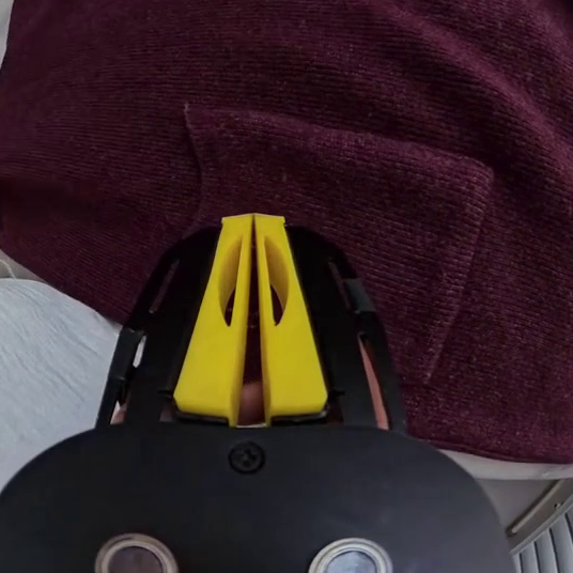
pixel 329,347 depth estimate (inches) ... 3.0
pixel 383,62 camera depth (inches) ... 6.2
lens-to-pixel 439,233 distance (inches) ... 6.9
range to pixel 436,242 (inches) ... 7.0
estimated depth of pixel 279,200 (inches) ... 7.5
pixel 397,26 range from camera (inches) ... 5.8
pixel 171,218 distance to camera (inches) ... 8.4
